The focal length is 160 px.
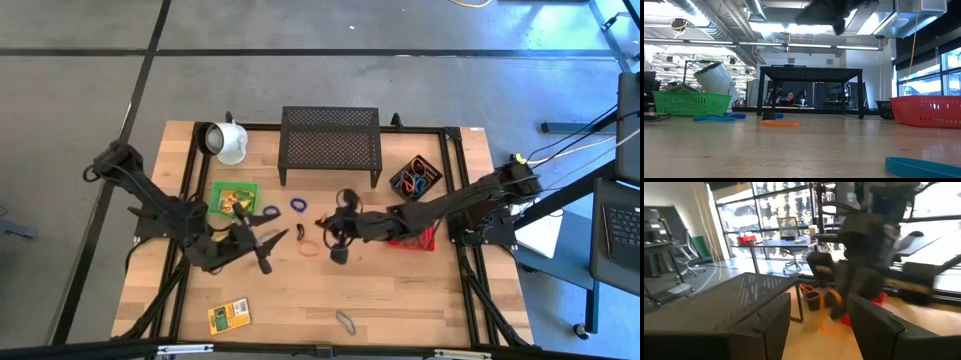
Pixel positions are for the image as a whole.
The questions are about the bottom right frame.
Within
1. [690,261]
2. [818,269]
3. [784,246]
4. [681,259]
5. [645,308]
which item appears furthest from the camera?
[690,261]

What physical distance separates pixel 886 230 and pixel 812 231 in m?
2.10

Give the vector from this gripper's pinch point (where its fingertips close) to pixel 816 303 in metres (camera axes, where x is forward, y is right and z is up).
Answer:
(0.454, 0.034, -0.091)

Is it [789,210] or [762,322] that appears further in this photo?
[789,210]

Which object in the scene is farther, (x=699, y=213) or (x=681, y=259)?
(x=699, y=213)

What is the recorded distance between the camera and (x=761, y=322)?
65 millimetres

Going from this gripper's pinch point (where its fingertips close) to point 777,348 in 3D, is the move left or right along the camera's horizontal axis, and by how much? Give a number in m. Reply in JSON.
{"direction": "left", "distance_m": 0.023}

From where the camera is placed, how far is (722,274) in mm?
3535

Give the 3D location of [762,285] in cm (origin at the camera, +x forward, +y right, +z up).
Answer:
(45.1, -11.8, -3.6)

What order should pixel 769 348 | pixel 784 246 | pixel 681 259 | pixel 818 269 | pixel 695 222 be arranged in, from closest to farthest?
pixel 769 348 < pixel 818 269 < pixel 784 246 < pixel 681 259 < pixel 695 222

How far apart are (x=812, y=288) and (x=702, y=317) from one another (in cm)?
42.2

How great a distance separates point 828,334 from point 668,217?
4509mm

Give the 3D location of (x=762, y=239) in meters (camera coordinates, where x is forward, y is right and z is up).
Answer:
(2.947, -0.751, 0.599)

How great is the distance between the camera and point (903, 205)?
227mm

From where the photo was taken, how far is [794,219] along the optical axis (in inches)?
110.74

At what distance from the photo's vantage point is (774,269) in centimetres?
341.7

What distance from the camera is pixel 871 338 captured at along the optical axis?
7.6 centimetres

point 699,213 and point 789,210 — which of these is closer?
point 789,210

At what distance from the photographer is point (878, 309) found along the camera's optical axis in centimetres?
8.0

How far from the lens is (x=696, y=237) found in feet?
13.25

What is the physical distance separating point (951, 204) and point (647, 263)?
16.943 ft

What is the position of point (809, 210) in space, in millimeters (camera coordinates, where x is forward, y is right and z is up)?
(3415, 112, 1319)

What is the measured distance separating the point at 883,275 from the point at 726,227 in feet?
16.04

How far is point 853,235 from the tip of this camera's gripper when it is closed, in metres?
0.14

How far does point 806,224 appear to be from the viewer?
11.639 ft

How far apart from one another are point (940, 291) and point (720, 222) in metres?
4.88

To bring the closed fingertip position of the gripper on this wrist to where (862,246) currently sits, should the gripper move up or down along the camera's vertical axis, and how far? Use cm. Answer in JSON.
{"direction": "up", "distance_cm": 5.8}
